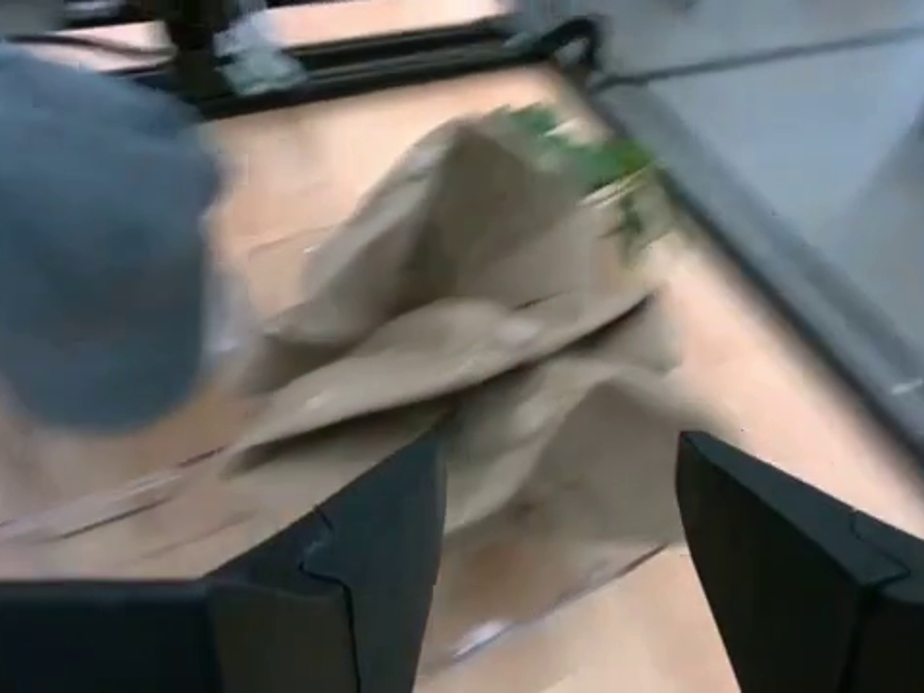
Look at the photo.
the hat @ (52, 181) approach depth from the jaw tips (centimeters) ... 18.9
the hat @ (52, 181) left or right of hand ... left
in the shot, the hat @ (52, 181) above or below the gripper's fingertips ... above
